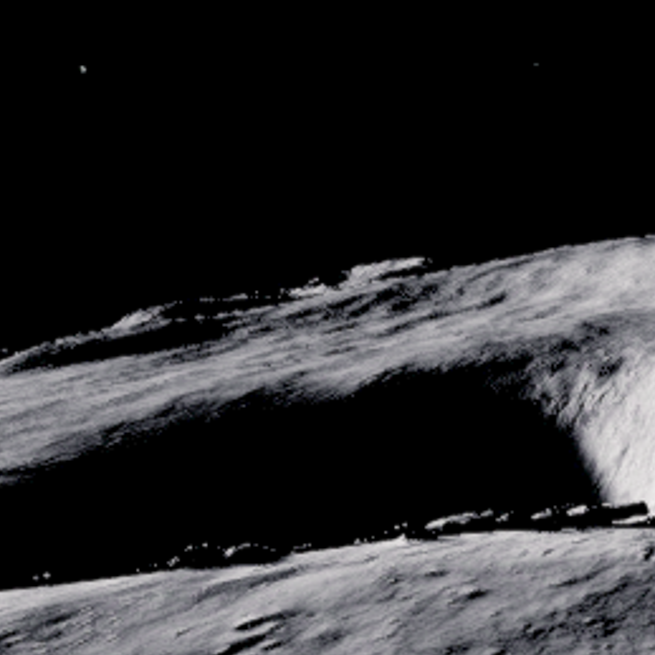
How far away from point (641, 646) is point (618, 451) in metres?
71.9

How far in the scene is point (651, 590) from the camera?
15.0m

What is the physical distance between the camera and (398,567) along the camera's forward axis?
17.8 meters

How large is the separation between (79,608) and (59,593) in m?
3.09

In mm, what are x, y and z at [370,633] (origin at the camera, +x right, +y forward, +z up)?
(746, 14455, -5454)

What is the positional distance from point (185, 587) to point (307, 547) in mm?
4851

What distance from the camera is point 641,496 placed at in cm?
7296

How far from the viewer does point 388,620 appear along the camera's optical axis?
1489cm

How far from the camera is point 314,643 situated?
567 inches

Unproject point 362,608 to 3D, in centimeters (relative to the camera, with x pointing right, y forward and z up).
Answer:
(67, 1571, -545)

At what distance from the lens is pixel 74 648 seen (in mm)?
16061

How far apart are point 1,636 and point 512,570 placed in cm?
1102

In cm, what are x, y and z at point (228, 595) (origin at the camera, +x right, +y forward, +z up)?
(-217, 1774, -590)

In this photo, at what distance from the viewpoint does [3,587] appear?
69.5 metres

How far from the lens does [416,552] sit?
19399mm

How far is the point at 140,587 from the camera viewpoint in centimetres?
2018
